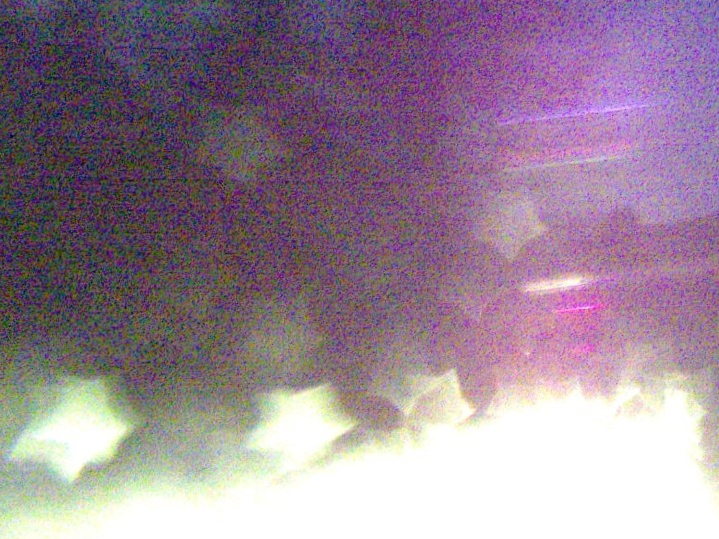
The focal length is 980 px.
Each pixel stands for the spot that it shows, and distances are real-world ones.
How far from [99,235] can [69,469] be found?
14.0 feet

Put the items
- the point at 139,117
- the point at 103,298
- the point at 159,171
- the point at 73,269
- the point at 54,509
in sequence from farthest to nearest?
the point at 159,171 → the point at 103,298 → the point at 73,269 → the point at 54,509 → the point at 139,117

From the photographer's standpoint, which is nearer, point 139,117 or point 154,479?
point 139,117

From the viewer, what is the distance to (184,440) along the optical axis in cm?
1527

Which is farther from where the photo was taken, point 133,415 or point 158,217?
point 158,217

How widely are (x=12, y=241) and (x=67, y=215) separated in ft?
4.66

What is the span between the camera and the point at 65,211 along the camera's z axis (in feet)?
66.4

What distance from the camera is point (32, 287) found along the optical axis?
16.1 m

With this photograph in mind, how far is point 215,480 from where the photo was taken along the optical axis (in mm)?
14301

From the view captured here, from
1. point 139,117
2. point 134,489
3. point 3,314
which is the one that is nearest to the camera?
point 139,117

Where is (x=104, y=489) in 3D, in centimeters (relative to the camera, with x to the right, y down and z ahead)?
(-312, 272, 1330)

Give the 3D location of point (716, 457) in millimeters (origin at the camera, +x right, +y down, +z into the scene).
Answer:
(1770, 896, 4638)

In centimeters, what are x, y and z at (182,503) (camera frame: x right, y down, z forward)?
(-192, 255, 1157)

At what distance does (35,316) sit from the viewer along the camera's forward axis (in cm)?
1525

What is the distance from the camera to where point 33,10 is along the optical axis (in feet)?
5.23

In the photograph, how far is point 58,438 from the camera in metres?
14.4

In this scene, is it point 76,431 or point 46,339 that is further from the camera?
point 46,339

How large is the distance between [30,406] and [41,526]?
5.26 meters

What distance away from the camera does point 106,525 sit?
1014cm

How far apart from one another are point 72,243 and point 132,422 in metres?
2.76

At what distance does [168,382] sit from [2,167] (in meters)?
4.56

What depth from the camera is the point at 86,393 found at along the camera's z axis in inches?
595

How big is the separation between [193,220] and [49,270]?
109 inches
